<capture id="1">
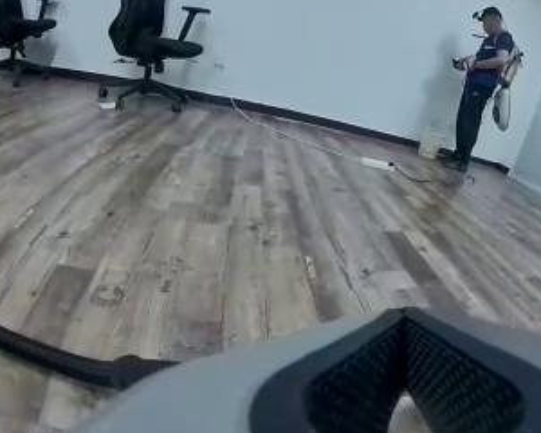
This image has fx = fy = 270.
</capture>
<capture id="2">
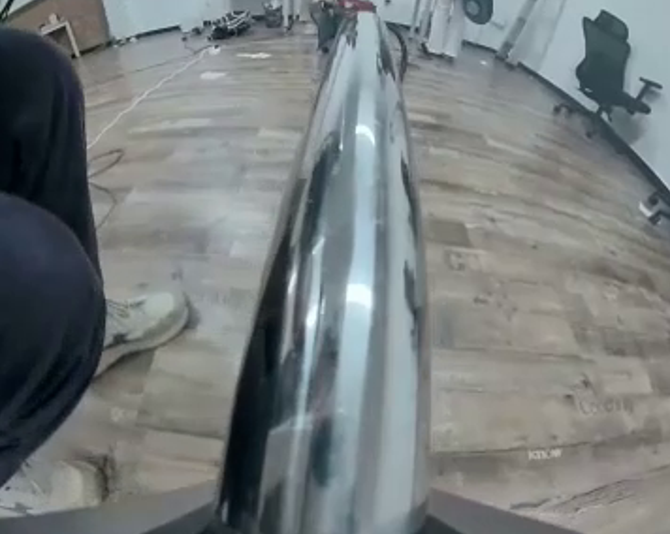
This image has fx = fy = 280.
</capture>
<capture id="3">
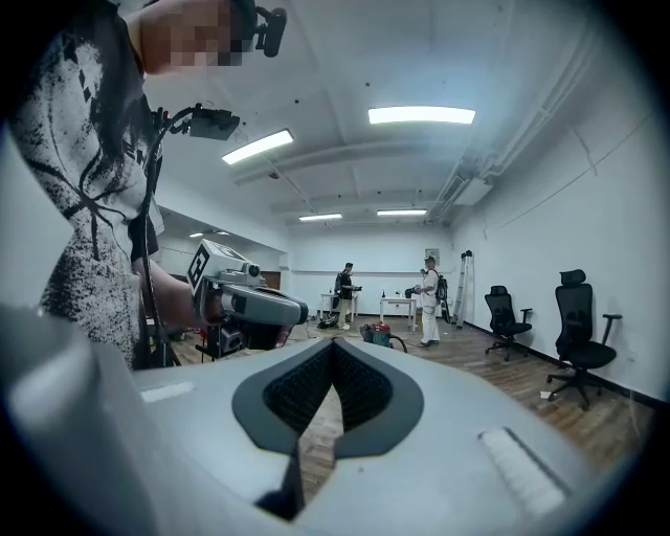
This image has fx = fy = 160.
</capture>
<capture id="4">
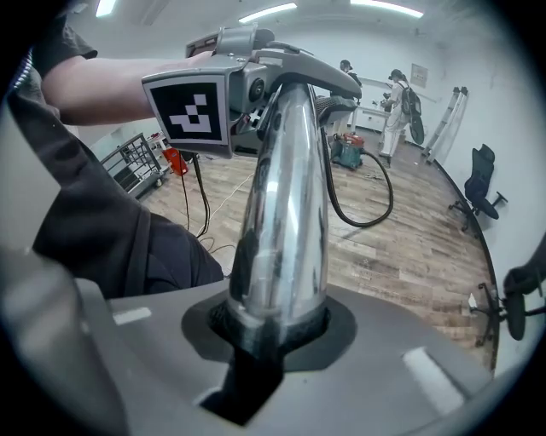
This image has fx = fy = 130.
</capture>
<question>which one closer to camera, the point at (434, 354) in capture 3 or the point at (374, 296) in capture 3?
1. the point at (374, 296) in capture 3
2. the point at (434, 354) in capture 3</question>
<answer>2</answer>
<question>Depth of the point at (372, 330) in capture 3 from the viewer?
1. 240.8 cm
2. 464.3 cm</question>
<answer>1</answer>
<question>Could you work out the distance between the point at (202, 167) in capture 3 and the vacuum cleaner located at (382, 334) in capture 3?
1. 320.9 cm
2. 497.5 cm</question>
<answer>2</answer>
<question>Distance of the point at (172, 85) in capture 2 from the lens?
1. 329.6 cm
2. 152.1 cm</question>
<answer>2</answer>
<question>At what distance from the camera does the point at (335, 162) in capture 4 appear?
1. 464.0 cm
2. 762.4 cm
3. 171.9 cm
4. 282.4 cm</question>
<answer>3</answer>
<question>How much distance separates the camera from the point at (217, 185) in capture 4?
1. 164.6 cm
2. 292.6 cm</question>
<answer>1</answer>
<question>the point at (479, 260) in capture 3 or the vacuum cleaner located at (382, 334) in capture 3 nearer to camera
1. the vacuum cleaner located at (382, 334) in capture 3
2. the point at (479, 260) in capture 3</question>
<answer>1</answer>
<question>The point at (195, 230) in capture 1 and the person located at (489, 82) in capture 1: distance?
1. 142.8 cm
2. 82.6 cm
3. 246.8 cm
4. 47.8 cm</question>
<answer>3</answer>
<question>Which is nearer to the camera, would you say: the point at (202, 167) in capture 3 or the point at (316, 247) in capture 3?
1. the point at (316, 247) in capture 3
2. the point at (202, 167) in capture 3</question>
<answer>2</answer>
